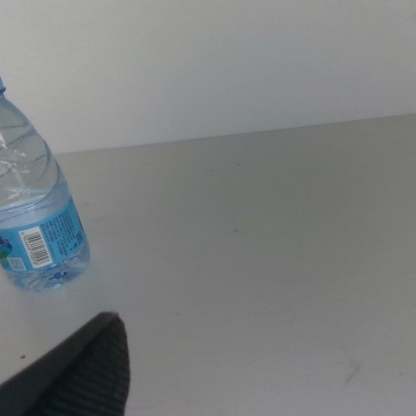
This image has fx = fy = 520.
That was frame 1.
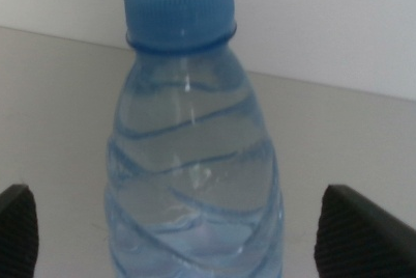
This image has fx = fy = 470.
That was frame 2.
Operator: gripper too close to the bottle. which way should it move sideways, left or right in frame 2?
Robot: left
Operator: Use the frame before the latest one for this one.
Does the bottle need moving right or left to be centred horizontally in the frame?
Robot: right
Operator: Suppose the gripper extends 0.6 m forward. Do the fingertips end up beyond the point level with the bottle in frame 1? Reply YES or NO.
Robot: YES
